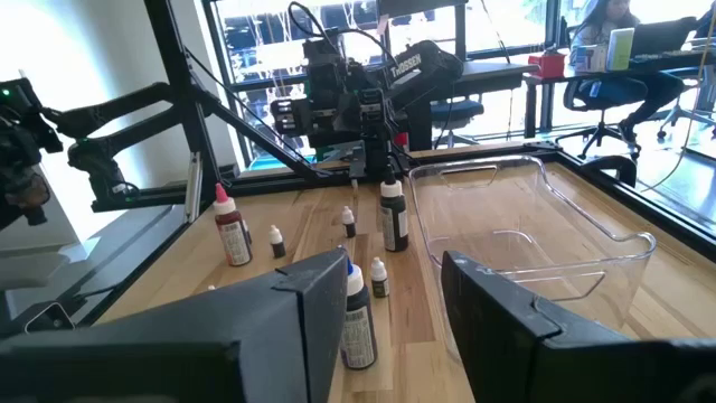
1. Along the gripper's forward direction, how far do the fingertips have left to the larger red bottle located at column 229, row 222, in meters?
About 0.36 m, forward only.
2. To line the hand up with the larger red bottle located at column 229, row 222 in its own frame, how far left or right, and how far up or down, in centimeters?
Go 19 cm left and 14 cm down.
